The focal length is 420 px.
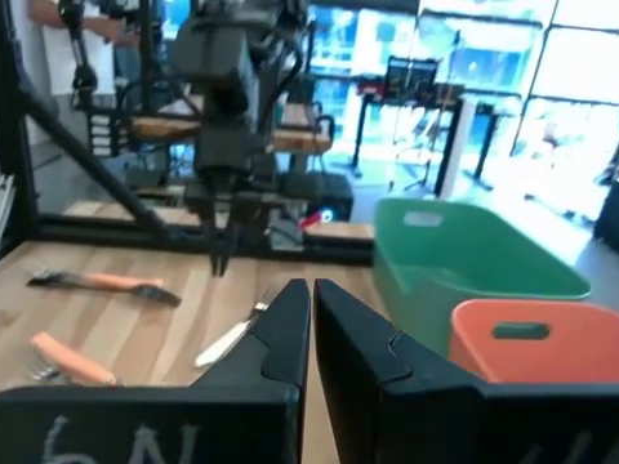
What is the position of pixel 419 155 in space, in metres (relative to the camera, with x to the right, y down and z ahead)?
(1.090, -0.767, 4.266)

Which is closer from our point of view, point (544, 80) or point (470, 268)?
point (470, 268)

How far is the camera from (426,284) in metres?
0.44

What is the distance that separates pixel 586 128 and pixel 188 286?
469.4 cm

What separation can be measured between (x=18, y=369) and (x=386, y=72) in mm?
4101

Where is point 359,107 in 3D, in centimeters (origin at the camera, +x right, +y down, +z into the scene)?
(48.5, -123.7, 420.5)

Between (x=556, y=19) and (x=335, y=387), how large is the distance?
4839 millimetres

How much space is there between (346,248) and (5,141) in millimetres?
556

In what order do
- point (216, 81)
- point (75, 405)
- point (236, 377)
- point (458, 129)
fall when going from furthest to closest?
point (458, 129), point (216, 81), point (236, 377), point (75, 405)

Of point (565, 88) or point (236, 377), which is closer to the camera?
point (236, 377)

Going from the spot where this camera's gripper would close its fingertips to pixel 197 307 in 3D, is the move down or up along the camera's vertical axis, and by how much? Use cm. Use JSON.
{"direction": "down", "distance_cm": 8.1}

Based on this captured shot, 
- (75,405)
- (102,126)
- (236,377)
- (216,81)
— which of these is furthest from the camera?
(102,126)

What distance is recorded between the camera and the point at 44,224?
26.73 inches

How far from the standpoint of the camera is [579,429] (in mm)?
37

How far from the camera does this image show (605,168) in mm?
4108

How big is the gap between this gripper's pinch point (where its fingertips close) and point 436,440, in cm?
6.3

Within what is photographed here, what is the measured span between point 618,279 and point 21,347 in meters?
3.34

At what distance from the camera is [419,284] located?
1.480 feet

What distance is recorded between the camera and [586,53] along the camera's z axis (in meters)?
4.00

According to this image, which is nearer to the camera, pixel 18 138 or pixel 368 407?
pixel 368 407

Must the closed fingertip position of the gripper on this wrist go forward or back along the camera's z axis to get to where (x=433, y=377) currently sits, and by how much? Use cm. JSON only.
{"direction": "back", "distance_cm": 4.8}

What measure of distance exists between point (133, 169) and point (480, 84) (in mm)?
4397

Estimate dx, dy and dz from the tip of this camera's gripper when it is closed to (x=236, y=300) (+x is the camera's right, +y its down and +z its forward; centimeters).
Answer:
(-10.2, 7.5, 45.5)

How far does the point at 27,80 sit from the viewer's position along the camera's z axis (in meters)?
0.56

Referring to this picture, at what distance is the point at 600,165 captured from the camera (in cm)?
420.0

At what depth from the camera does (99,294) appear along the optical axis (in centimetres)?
53.8

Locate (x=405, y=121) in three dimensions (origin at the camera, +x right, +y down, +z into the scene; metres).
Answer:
(0.932, -1.081, 4.174)
